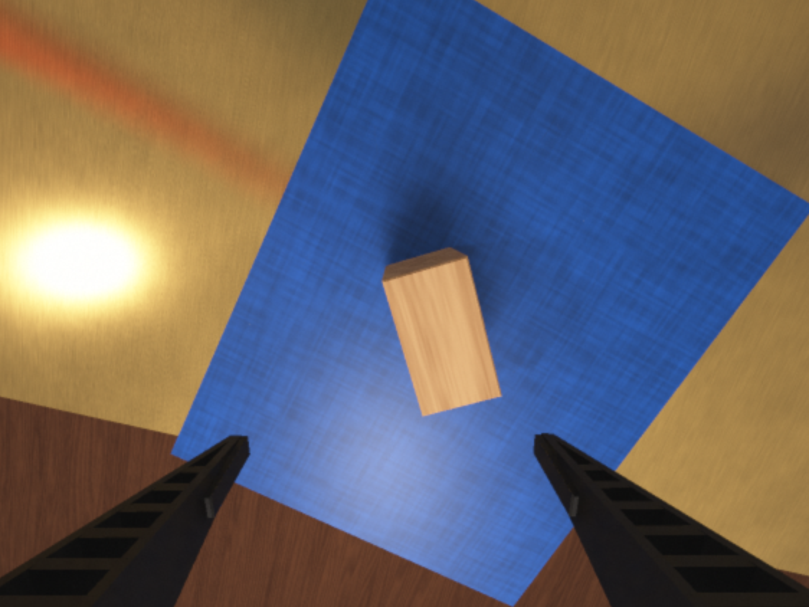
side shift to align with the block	Right by 0.033 m
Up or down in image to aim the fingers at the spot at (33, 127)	Up
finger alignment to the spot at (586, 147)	Right by 0.154 m, up by 0.110 m
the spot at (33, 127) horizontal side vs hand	Left
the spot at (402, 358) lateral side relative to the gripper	Right
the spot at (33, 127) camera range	0.320 m
